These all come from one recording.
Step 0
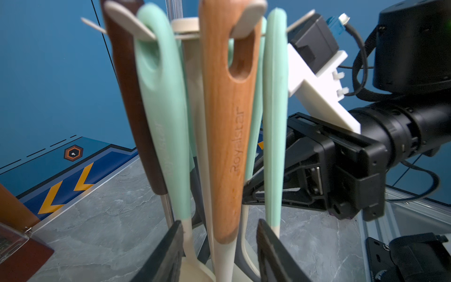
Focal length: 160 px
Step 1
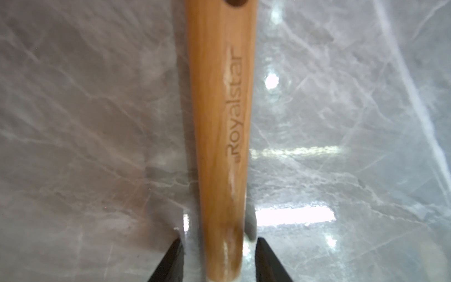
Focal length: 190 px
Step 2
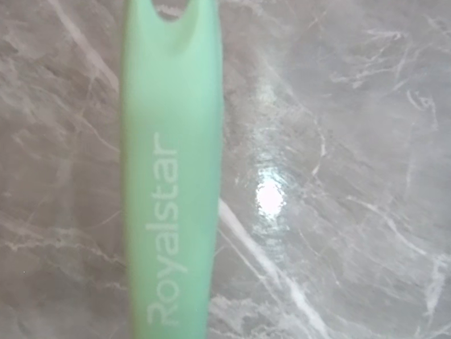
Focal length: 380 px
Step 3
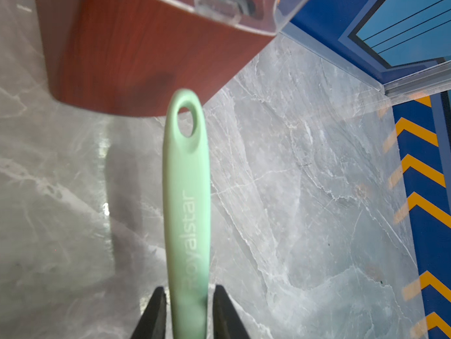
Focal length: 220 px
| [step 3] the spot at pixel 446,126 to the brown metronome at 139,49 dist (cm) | 68.9 |
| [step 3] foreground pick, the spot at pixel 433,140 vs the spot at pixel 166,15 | spot at pixel 166,15 |
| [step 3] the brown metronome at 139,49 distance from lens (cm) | 7.7 |
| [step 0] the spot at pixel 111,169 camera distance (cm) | 56.9 |
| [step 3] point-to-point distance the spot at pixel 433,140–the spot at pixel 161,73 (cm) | 67.6 |
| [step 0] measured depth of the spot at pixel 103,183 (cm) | 51.7 |
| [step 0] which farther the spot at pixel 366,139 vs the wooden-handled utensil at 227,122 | spot at pixel 366,139 |
